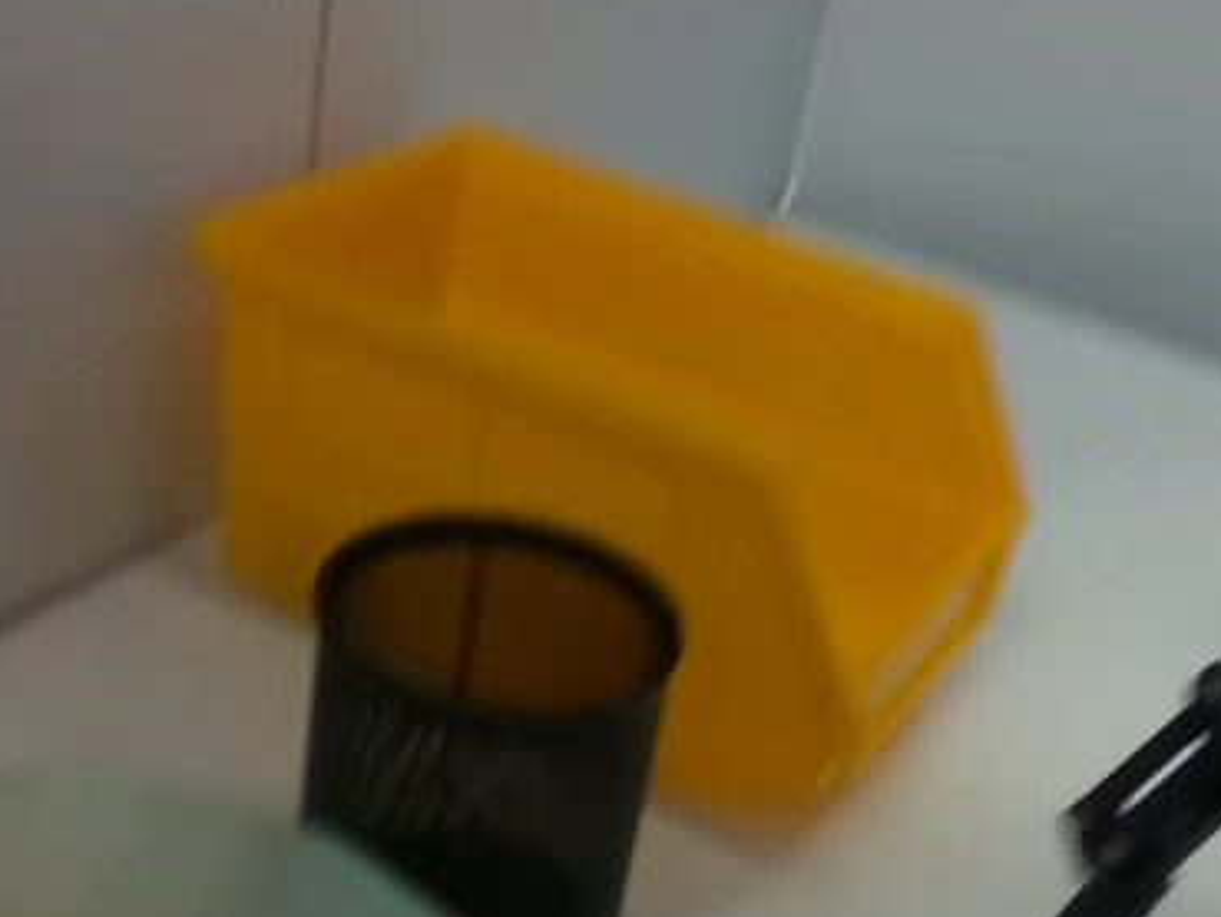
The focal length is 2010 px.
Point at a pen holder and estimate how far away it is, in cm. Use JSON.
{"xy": [484, 763], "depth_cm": 41.7}
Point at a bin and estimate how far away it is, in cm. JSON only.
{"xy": [623, 428], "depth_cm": 50.8}
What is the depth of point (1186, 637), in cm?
68.9
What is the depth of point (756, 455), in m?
0.491
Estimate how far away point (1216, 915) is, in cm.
56.1
